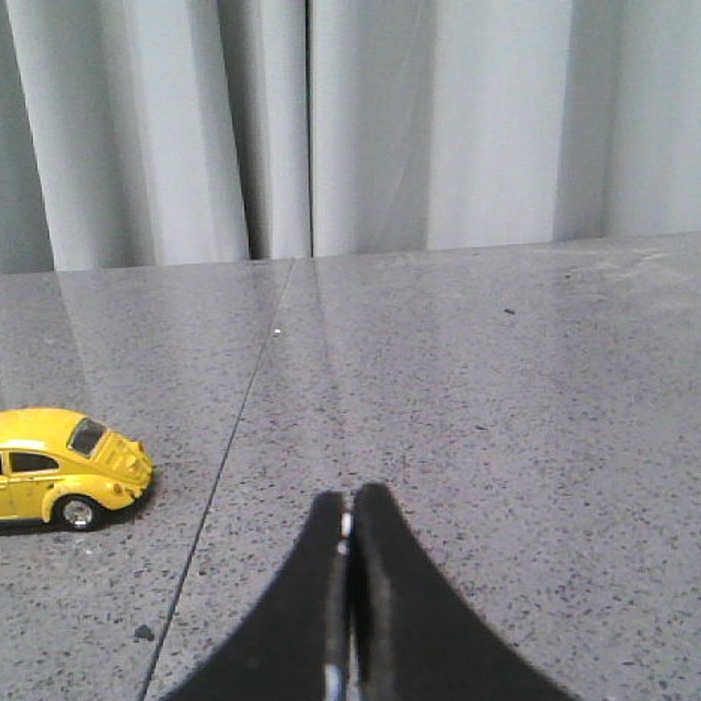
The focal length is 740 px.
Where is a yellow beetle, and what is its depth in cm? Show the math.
Pixel: (48, 465)
Opposite edges: (10, 411), (17, 518)
Span in the image = √((17 - 10)² + (518 - 411)²) = 107 px
Real span ≈ 4.6 cm
Depth = focal length × real span / span in the image = 740 × 4.6 / 107 = 31.8 cm
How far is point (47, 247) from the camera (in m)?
0.75
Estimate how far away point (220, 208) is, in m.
0.68
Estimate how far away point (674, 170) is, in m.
0.68
